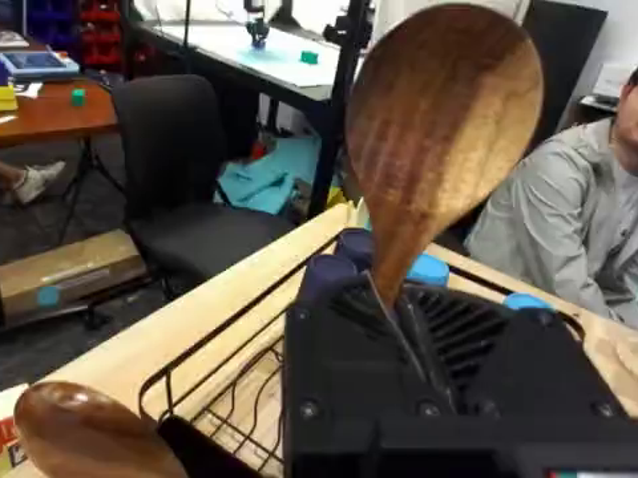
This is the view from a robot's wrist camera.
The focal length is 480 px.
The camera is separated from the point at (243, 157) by 2.56 m.
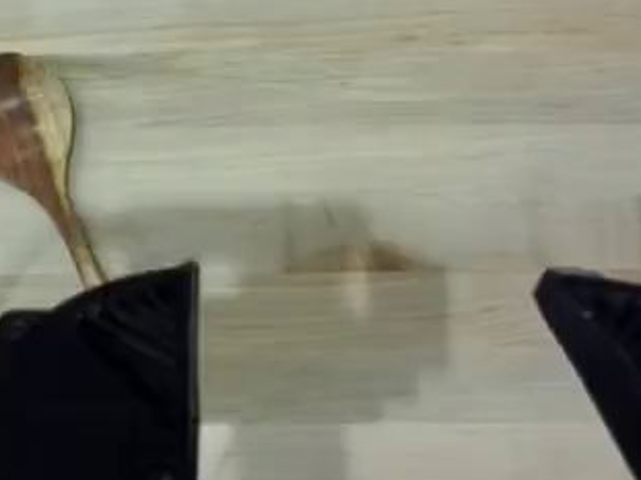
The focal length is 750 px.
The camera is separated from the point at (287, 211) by 0.46 m.
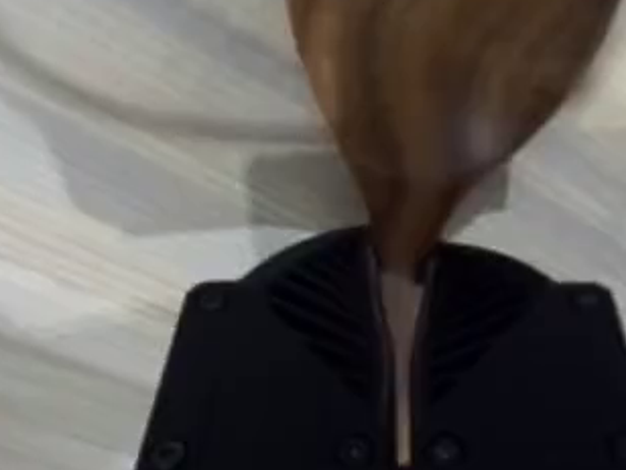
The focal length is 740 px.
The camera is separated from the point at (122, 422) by 0.26 m.
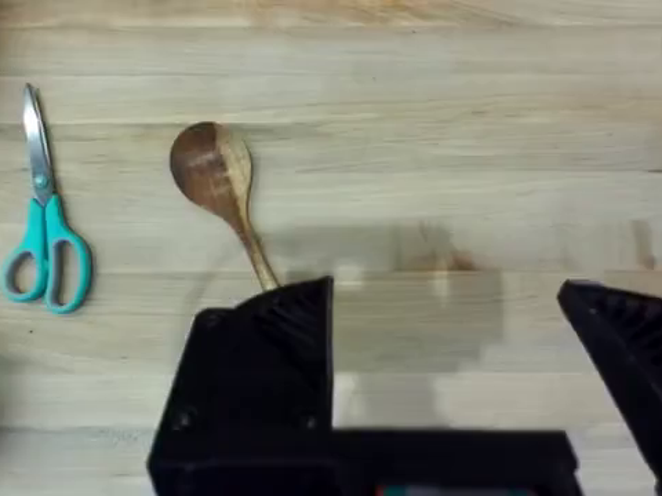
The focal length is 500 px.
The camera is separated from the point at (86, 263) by 0.45 m.
